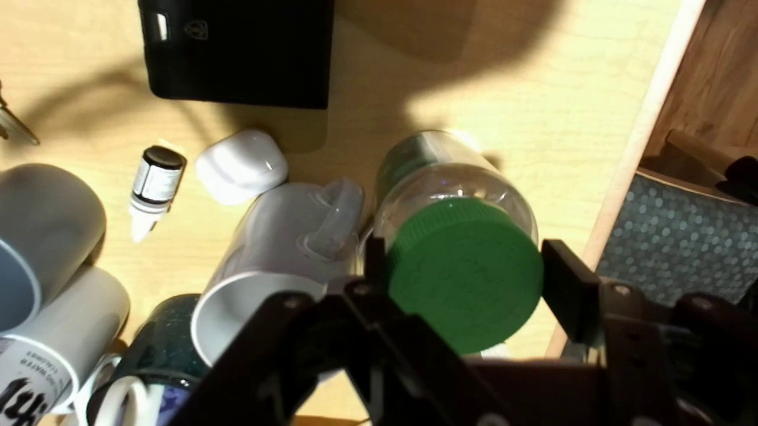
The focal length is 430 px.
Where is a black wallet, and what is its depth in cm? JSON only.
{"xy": [238, 51], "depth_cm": 25.5}
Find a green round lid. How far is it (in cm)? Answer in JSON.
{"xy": [464, 259], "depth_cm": 14.9}
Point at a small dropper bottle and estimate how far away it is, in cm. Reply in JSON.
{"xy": [161, 163], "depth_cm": 29.1}
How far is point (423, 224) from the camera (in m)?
0.15
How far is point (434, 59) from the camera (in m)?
0.29
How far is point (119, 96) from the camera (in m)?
0.29
